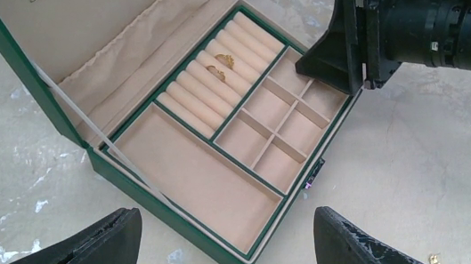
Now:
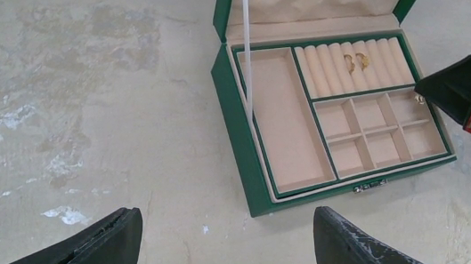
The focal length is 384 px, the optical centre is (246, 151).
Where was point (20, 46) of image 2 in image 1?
hidden
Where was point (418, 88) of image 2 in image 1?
moved
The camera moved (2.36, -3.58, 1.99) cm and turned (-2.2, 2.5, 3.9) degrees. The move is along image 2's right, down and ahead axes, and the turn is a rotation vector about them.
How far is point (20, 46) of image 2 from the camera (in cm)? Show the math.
Same point in image 1: hidden, so can't triangulate
Depth by eye ≈ 38.4 cm
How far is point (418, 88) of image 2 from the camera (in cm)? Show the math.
Same point in image 1: it moved, so can't triangulate
Depth by eye ≈ 39.8 cm
